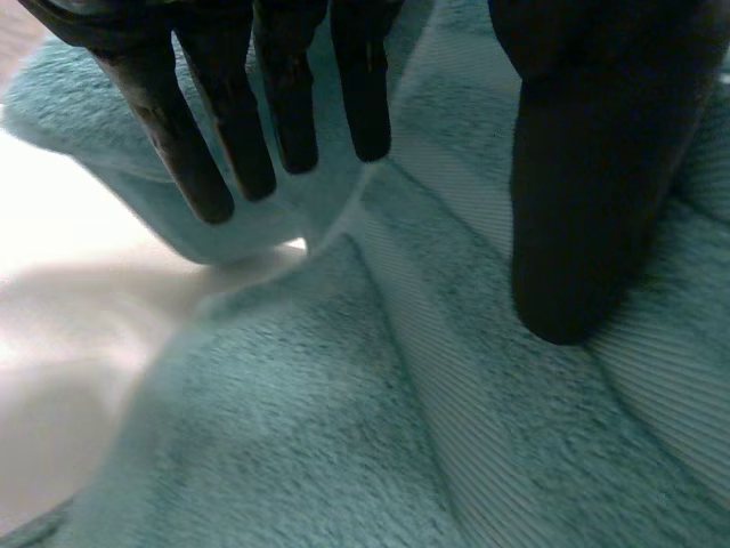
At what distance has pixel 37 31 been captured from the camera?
1.760 feet
